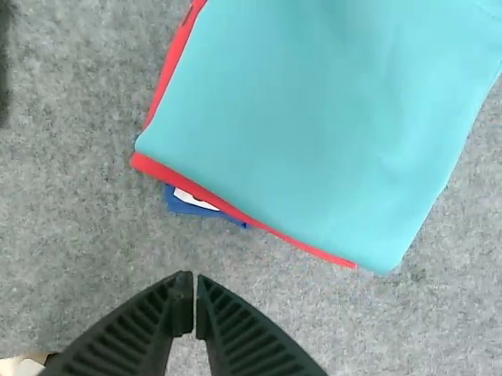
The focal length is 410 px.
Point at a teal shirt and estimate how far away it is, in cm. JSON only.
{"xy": [321, 118], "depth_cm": 19.6}
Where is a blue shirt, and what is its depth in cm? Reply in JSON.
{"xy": [181, 206], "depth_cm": 24.2}
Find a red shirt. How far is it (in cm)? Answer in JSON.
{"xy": [145, 163], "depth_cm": 21.8}
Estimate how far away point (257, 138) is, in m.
0.196
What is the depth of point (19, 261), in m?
0.248
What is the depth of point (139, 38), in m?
0.245
